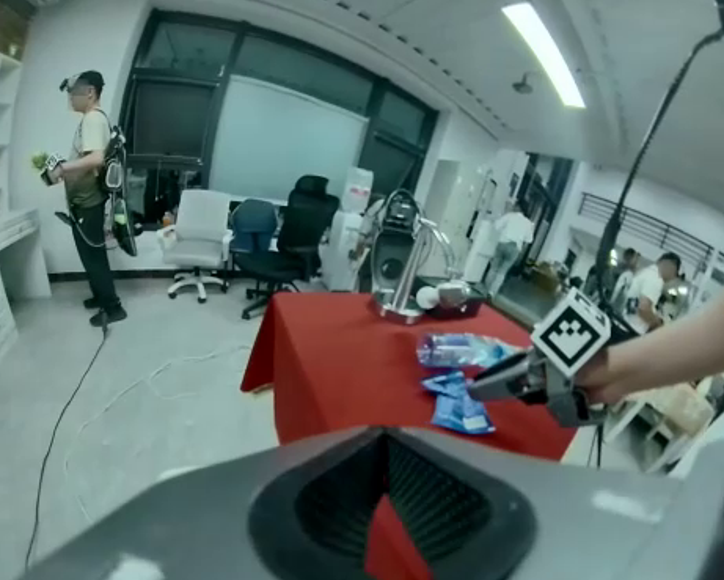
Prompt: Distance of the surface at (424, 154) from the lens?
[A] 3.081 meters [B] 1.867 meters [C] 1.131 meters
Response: [A] 3.081 meters

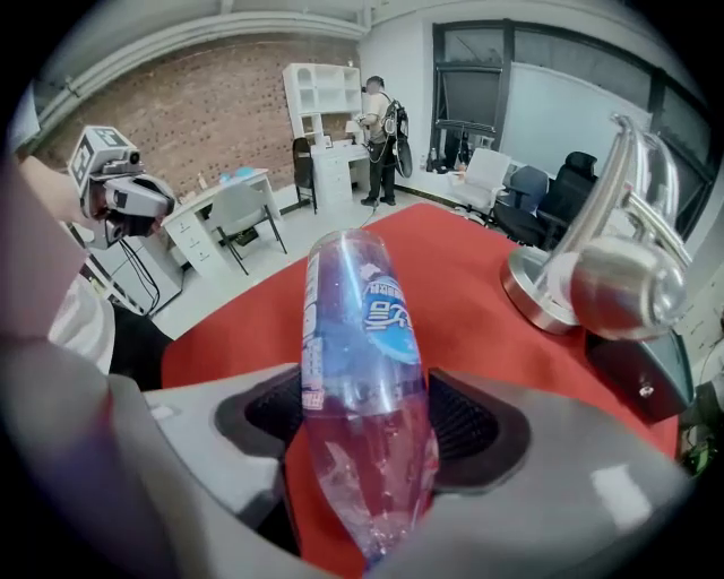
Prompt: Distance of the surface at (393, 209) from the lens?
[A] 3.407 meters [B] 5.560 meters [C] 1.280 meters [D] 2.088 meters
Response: [D] 2.088 meters

